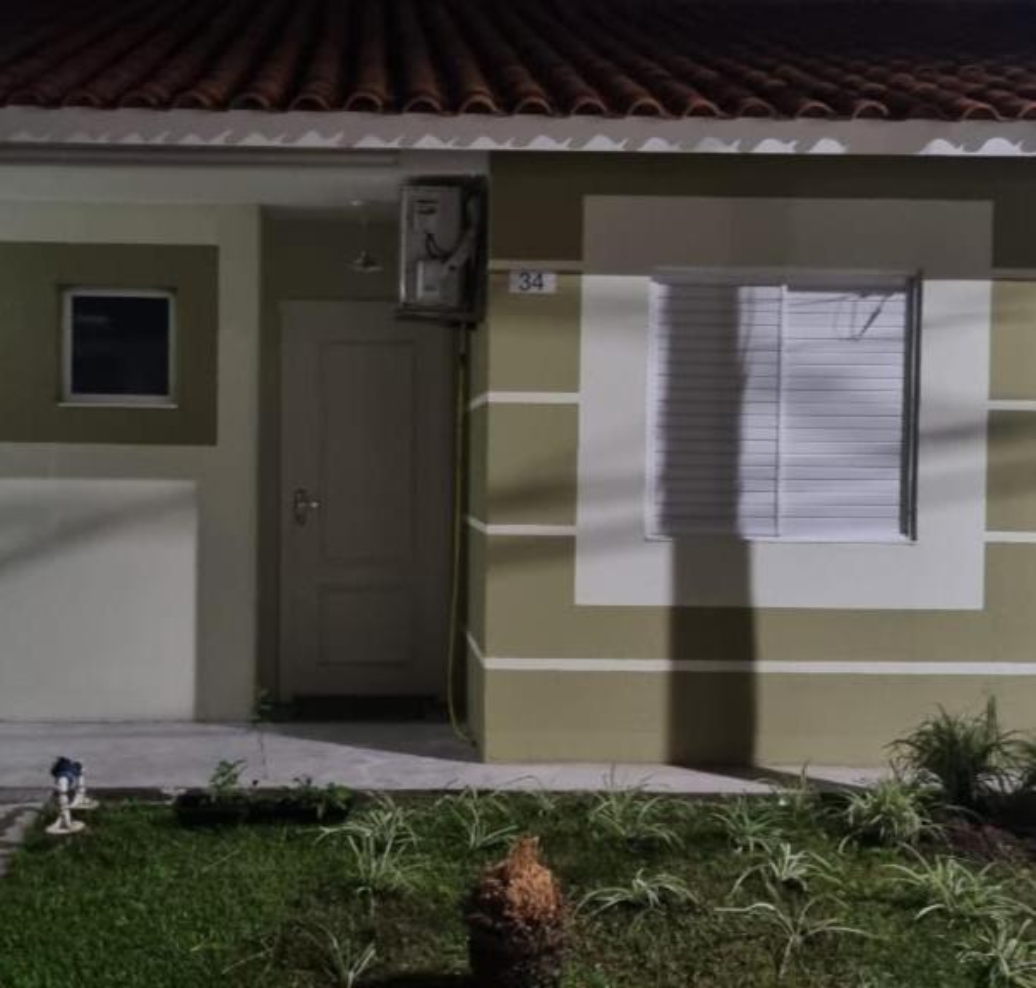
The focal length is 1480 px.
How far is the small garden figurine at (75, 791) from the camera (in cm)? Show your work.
Opposite edges: (71, 758), (66, 834)
Actual size ≈ 32.6 cm
Apparent size = √((71 − 66)² + (834 − 758)²) = 76 px
Distance = focal length × actual size / apparent size = 1480 × 32.6 / 76 = 634.8 cm
